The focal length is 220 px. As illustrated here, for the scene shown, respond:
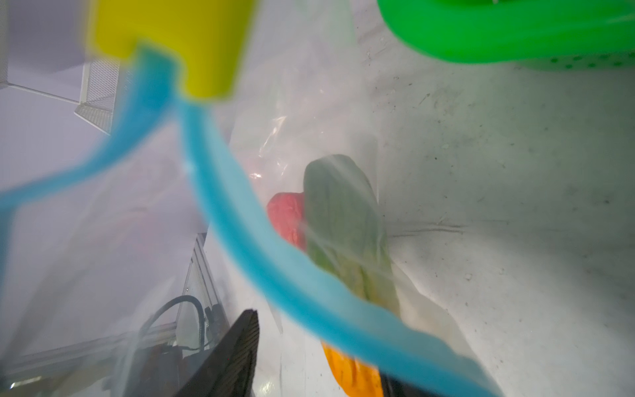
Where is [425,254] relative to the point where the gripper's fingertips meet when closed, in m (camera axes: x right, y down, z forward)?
(0.083, -0.008, 0.069)

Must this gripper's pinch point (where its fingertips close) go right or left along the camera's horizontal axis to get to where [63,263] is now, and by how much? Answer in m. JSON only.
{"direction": "left", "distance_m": 0.513}

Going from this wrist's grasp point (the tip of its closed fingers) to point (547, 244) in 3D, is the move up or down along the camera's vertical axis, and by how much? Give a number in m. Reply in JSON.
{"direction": "up", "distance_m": 0.024}

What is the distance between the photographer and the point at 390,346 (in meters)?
0.075

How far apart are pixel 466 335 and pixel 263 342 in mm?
262

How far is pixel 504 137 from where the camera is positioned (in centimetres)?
13.6

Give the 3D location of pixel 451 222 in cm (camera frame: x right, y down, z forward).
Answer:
(9.5, 2.0, 15.3)

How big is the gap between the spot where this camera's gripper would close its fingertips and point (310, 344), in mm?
180

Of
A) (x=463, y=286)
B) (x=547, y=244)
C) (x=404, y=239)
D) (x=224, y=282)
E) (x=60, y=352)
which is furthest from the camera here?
(x=60, y=352)

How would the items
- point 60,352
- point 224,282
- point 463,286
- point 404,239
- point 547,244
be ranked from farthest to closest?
point 60,352 → point 224,282 → point 404,239 → point 463,286 → point 547,244

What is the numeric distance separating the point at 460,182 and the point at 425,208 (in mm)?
29

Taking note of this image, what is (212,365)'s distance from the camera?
0.064 m

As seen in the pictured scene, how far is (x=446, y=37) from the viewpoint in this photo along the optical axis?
0.076m

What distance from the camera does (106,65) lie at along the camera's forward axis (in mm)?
351

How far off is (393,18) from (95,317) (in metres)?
0.774

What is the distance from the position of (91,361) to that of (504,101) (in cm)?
86.5

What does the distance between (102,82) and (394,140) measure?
1.497ft

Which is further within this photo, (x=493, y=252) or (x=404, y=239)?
(x=404, y=239)

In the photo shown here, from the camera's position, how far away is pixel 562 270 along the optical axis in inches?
4.47

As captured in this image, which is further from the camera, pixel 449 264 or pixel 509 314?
pixel 449 264

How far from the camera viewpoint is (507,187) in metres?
0.132

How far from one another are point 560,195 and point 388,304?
118 millimetres

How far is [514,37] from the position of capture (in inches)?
2.45

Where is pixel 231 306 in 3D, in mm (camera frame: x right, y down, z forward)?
(-145, 189, 392)

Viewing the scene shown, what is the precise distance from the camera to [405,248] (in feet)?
0.575

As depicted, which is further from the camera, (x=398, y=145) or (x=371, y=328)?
(x=398, y=145)

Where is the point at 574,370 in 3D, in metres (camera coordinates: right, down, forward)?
(0.126, 0.081, 0.107)
